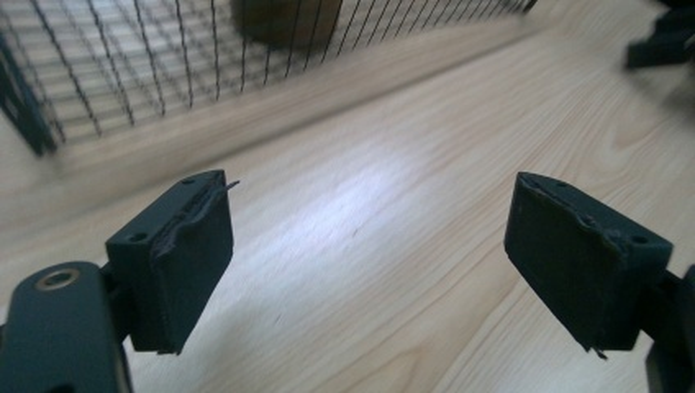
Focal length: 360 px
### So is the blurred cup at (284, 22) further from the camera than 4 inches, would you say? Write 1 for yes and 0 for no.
1

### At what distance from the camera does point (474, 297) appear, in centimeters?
From the viewpoint of this photo, point (474, 297) is 16.1 centimeters away.

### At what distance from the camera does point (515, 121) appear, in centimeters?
Seen from the camera, point (515, 121) lies at a depth of 23.6 centimeters.

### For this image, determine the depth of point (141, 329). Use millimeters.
The z-distance from the camera to point (141, 329) is 67 millimeters.

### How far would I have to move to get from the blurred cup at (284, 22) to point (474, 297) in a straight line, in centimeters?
Straight-line distance, the blurred cup at (284, 22) to point (474, 297): 18.2 centimeters.

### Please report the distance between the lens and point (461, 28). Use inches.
In camera coordinates, point (461, 28) has a depth of 11.1 inches.

